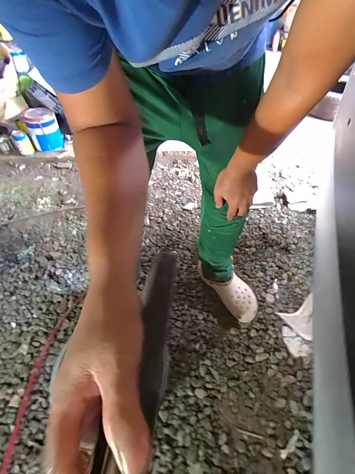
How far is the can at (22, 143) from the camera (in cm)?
146.0
